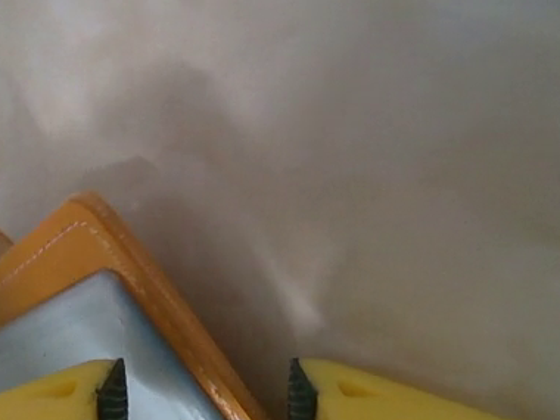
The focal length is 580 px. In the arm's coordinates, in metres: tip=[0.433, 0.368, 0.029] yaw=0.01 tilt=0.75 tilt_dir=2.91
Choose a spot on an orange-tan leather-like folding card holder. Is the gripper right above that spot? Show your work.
Orange-tan leather-like folding card holder: pixel (28, 279)
Where the gripper would land: (243, 362)
Offset right in the image: about -0.047 m
Offset up in the image: about 0.003 m
Image right, in the arm's axes = (cos(yaw), sin(yaw)) = (cos(0.01), sin(0.01)) = (1.000, 0.010)
Image up, in the arm's axes = (-sin(yaw), cos(yaw)) = (-0.010, 1.000)
Move = offset right * image right + offset up * image up = -0.047 * (1.000, 0.010) + 0.003 * (-0.010, 1.000) = (-0.047, 0.003) m
Goal = tip + move = (0.433, 0.368) + (-0.047, 0.003) = (0.386, 0.371) m
Length of the move = sqrt((-0.047)^2 + 0.003^2) = 0.047 m
Lined up (within 0.02 m)? 0.047 >= 0.02, so no
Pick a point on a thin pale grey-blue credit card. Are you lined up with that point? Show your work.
Thin pale grey-blue credit card: pixel (72, 347)
Where the gripper would land: (243, 362)
Offset right in the image: about -0.035 m
Offset up in the image: about -0.008 m, after correcting for the viewing angle (in raw pixels, the point is above the landing spot)
Image right, in the arm's axes = (cos(yaw), sin(yaw)) = (cos(0.01), sin(0.01)) = (1.000, 0.010)
Image up, in the arm's axes = (-sin(yaw), cos(yaw)) = (-0.010, 1.000)
Move = offset right * image right + offset up * image up = -0.035 * (1.000, 0.010) + (-0.008) * (-0.010, 1.000) = (-0.035, -0.008) m
Goal = tip + move = (0.433, 0.368) + (-0.035, -0.008) = (0.398, 0.360) m
Length of the move = sqrt((-0.035)^2 + (-0.008)^2) = 0.036 m
Lined up (within 0.02 m)? 0.036 >= 0.02, so no
